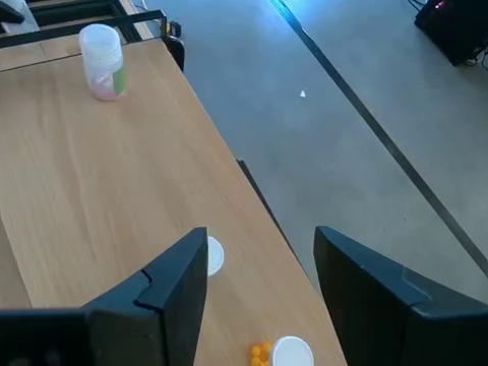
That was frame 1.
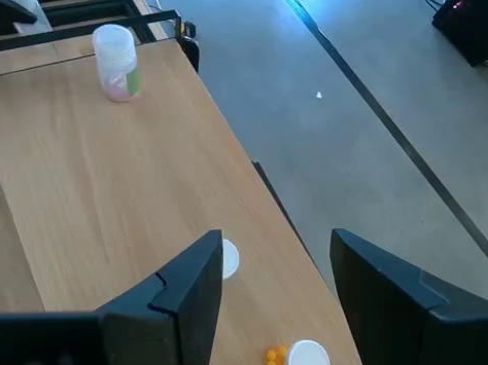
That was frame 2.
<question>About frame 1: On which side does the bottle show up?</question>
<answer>left</answer>
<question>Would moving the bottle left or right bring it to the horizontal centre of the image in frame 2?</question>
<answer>right</answer>
